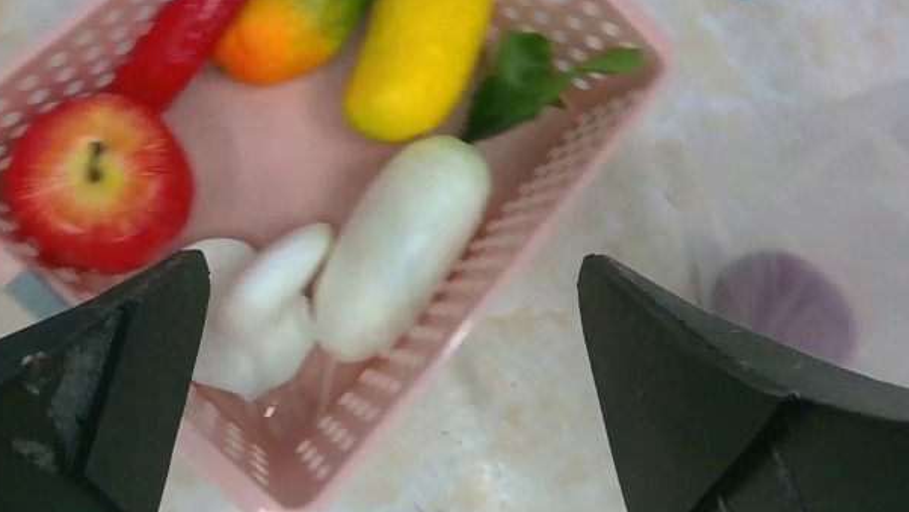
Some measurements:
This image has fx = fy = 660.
Question: Does the pink basket located at (277,447) fall outside a 28 cm radius around the gripper's fingertips? Return a boolean.
Answer: false

Question: Tell me if the red chili located at (175,47) is on the left or right side of the fingertips as seen in the image.
Answer: left

Question: To put the pink basket located at (277,447) at the red chili located at (175,47), which way in the frame must it move? Answer with up or down.
Answer: up

Question: Quick check: if the gripper pushes 10 cm straight ahead, do the fingertips stop short of the red chili located at (175,47)? Return a boolean.
Answer: true

